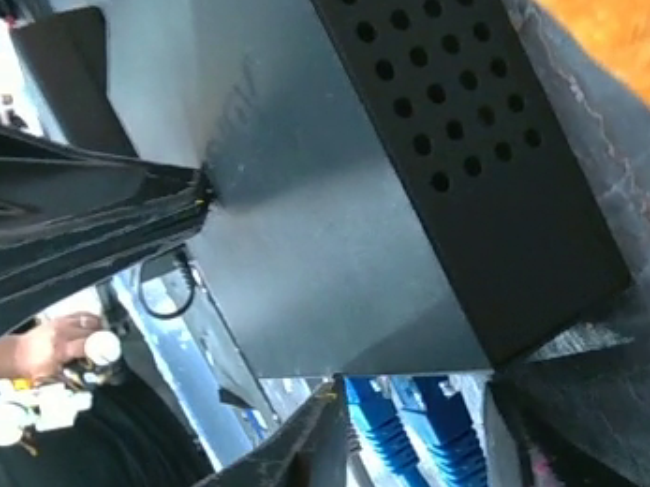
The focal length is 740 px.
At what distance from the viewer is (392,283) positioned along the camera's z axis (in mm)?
102

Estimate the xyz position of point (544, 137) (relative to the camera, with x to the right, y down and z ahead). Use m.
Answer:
(0.028, -0.013, 0.091)

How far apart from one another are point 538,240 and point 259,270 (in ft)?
0.29

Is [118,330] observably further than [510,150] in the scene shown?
Yes

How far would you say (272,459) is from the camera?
4.00 inches

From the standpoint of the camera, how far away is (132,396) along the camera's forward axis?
1.08 metres

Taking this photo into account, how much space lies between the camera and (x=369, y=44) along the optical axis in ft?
0.29

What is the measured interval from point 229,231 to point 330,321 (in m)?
0.05

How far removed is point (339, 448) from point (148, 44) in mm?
97

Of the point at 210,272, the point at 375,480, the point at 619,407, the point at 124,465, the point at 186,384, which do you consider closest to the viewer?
the point at 619,407

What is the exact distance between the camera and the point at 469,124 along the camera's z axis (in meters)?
0.09

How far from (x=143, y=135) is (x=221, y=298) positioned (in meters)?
0.05

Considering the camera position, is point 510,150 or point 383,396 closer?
point 510,150

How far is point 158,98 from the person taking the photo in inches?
7.11

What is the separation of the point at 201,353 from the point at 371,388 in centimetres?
33.7

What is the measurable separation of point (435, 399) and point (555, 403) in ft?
0.08

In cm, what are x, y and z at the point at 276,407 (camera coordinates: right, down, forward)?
(-2.5, 8.6, 38.6)

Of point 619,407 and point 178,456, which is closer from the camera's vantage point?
point 619,407

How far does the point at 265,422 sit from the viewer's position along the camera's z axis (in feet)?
1.42

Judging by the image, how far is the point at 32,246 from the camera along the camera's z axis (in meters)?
0.16

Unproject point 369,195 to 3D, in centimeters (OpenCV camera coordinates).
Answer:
(0.6, -0.6, 9.6)

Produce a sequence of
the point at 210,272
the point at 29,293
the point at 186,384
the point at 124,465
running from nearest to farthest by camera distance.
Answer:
the point at 29,293
the point at 210,272
the point at 186,384
the point at 124,465

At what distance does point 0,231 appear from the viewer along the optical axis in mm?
152
